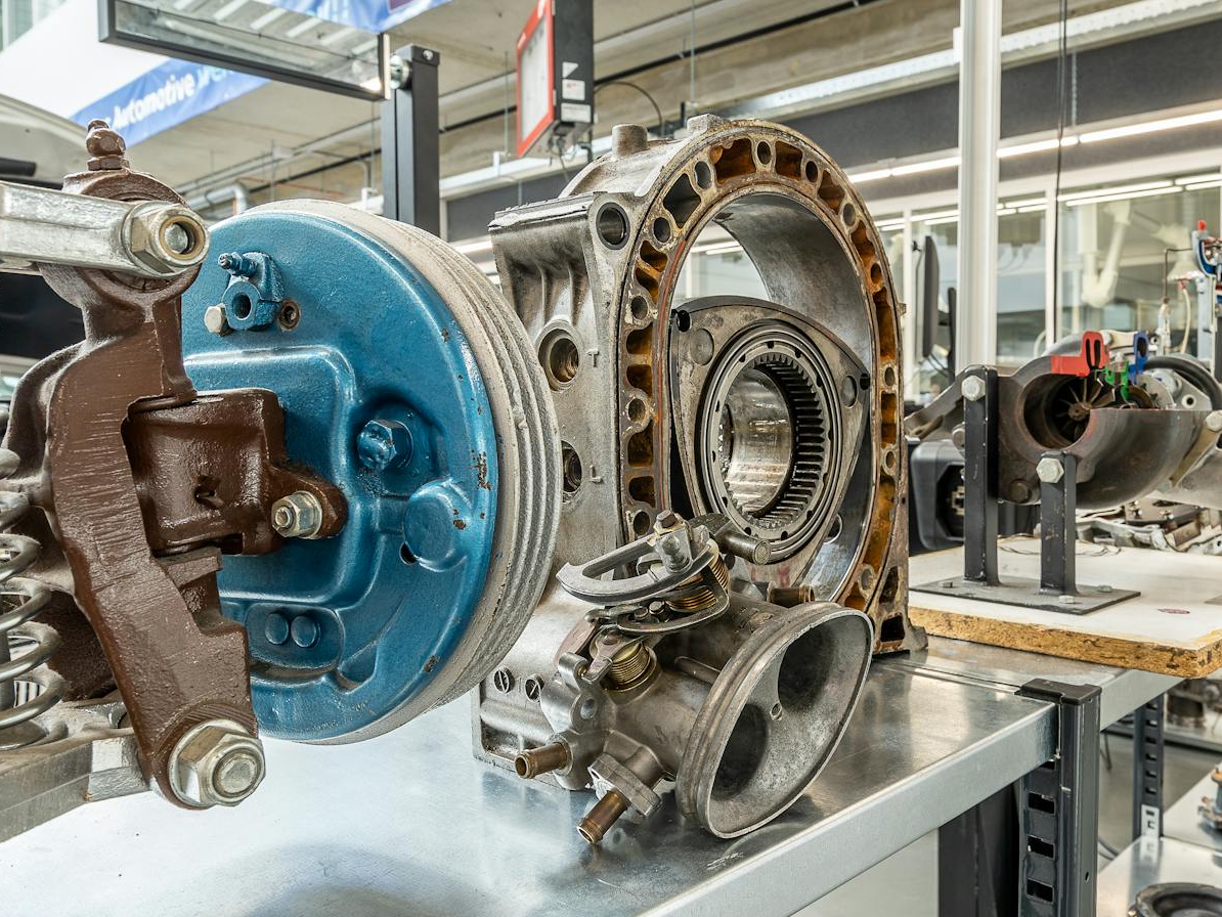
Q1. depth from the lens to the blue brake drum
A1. 64.9 cm

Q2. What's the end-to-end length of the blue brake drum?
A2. 25.1 cm

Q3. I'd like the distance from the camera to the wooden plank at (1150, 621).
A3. 115.2 cm

